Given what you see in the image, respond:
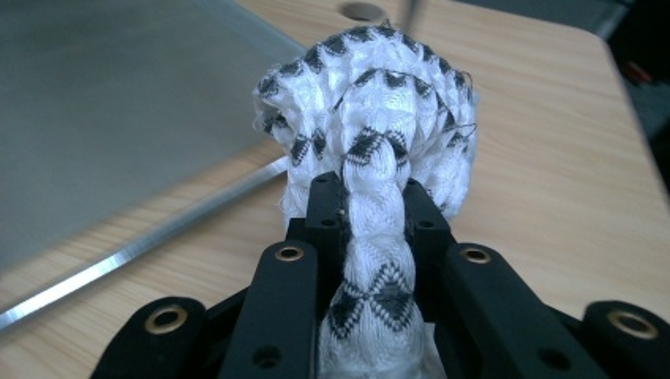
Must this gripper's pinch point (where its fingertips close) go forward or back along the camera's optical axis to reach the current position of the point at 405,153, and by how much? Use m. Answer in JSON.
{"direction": "back", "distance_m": 0.021}

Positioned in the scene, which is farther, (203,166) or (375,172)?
(203,166)

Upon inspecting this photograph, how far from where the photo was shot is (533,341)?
0.164ft

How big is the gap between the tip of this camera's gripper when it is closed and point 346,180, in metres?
0.028

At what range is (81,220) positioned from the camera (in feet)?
0.561

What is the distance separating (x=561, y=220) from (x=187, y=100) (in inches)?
9.87

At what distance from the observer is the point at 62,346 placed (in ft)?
0.440

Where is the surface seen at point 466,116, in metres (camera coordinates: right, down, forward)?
(0.045, -0.025, 0.116)

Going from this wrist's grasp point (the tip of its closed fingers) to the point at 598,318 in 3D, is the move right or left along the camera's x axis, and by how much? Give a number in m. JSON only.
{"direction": "right", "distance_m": 0.036}

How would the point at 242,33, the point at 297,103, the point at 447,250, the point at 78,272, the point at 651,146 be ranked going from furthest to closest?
1. the point at 651,146
2. the point at 242,33
3. the point at 78,272
4. the point at 297,103
5. the point at 447,250

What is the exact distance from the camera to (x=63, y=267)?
0.507ft

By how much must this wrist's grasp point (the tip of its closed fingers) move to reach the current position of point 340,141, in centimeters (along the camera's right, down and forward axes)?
(-0.7, -1.9, -2.1)

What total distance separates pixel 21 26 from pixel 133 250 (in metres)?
0.263

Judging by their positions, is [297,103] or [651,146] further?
[651,146]

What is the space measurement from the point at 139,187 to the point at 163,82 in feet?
0.334

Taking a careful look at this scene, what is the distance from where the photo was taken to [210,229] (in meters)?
0.174

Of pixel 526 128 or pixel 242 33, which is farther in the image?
pixel 242 33

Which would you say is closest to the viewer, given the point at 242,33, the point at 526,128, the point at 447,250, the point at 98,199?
the point at 447,250

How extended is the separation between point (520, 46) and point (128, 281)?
1.241 ft

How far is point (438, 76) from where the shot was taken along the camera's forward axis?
0.366ft

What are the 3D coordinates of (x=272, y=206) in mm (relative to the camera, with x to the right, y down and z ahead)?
(-33, 9, 186)

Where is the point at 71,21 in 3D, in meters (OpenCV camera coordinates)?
(-0.229, -0.147, 0.298)

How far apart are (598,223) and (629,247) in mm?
18

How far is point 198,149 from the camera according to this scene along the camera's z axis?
0.209m

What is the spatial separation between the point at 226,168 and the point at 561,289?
0.617 ft

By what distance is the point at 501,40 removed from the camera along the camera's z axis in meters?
0.343

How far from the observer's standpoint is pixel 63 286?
0.149 m
